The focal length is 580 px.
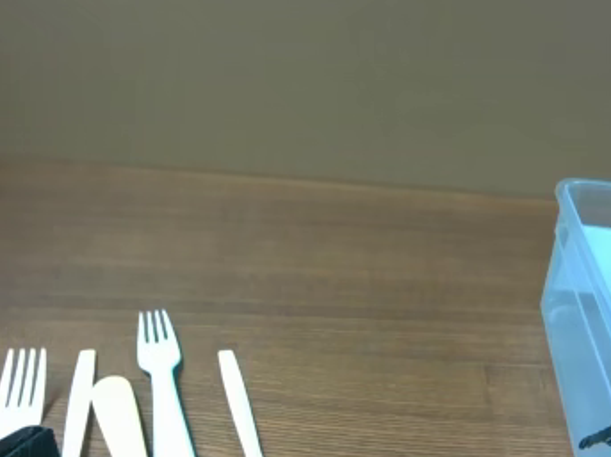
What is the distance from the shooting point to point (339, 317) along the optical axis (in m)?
0.41

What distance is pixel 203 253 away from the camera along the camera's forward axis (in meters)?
0.48

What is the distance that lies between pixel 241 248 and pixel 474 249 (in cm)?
20.4

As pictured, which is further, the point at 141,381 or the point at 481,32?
the point at 481,32

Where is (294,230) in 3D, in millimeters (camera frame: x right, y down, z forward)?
(-9, 2, 524)

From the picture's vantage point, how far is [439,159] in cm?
60.1

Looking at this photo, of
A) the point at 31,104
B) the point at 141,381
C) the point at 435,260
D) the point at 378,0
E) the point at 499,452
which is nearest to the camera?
the point at 499,452

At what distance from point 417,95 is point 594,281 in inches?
13.11

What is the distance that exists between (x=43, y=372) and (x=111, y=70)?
0.35 m

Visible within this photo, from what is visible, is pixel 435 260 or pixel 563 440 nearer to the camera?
pixel 563 440

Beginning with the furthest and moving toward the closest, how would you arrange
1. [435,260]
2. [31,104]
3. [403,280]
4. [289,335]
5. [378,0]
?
[31,104], [378,0], [435,260], [403,280], [289,335]

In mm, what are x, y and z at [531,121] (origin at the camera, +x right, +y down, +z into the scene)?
(228, -107, 571)

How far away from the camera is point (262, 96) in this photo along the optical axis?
59.2cm

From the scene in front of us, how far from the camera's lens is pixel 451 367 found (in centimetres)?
36.7

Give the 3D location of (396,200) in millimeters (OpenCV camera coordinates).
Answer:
(94, -29, 591)

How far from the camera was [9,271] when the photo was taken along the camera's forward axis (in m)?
0.45

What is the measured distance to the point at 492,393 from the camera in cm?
34.6

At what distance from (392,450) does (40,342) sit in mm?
234

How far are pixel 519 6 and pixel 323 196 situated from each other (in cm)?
25.5

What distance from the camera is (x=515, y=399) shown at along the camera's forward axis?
342 mm

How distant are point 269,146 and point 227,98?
0.07 m

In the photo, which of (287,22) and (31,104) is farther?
(31,104)

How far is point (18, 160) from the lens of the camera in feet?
2.11
